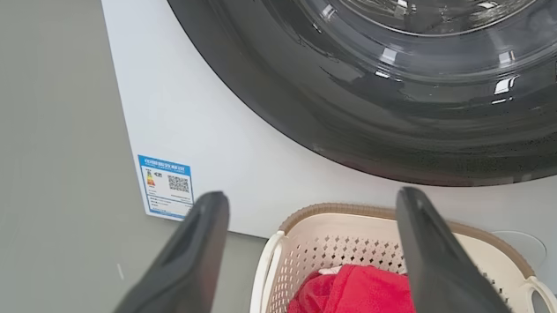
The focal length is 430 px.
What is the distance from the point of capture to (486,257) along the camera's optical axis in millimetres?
492

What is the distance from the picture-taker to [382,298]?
18.22 inches

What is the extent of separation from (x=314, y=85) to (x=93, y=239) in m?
0.381

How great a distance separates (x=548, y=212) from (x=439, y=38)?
0.793 ft

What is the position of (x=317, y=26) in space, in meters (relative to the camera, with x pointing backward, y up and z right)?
(-0.395, 0.121, 0.037)

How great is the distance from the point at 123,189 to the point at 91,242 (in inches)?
3.75

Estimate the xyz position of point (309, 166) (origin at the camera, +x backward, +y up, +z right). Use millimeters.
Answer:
(-494, -11, 38)

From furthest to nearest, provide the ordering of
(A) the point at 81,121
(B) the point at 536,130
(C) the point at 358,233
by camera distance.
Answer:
(A) the point at 81,121 > (C) the point at 358,233 > (B) the point at 536,130

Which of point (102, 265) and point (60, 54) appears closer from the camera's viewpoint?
point (102, 265)

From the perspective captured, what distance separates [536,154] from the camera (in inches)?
14.96

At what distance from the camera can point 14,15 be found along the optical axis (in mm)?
946

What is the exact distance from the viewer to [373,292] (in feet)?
1.531

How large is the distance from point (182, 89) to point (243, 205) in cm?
17.5

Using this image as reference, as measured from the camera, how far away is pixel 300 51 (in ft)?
1.309

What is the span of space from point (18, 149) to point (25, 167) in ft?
0.135

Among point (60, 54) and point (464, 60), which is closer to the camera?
point (464, 60)

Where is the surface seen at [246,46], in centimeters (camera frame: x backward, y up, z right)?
(-38.9, 9.9, -2.8)

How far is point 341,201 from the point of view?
0.520m

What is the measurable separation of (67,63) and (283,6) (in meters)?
0.622

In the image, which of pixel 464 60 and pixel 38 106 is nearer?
pixel 464 60

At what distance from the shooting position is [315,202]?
1.719ft

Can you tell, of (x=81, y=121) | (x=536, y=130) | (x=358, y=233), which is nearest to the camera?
(x=536, y=130)

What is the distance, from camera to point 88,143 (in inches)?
28.06
